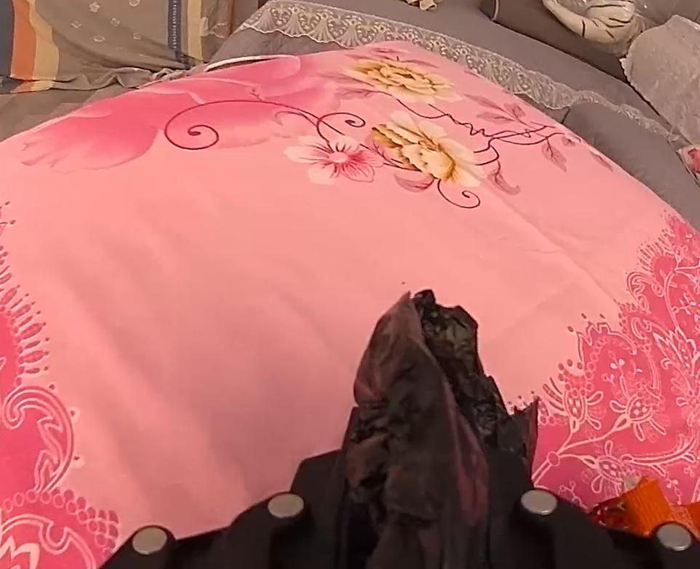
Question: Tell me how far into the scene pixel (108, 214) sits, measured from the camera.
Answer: ~227 millimeters.

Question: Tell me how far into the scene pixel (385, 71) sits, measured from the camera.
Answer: ~440 millimeters.

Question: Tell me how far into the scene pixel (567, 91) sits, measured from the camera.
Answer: ~1155 millimeters.

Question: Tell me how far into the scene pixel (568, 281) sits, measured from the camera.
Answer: ~267 millimeters.

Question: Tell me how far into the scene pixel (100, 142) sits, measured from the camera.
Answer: ~271 millimeters.

